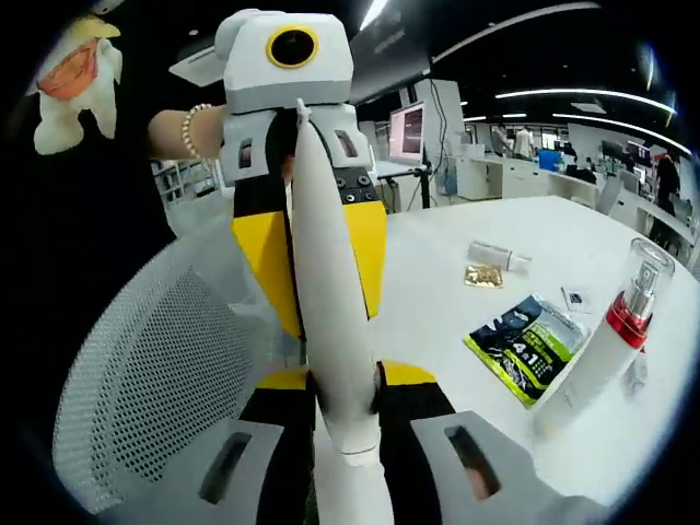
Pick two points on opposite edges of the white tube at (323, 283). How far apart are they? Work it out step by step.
Real size ≈ 2.0 cm
Edges: (297, 288), (359, 277)
Apparent size = √((359 - 297)² + (288 - 277)²) = 63 px
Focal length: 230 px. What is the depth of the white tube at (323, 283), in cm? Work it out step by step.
Distance = focal length · real size / apparent size = 230 · 2.0 / 63 = 7.3 cm
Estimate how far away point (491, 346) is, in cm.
20.8
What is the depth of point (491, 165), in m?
2.99
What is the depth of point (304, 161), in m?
0.07
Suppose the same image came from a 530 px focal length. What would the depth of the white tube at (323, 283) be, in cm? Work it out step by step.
Distance = focal length · real size / apparent size = 530 · 2.0 / 63 = 16.8 cm
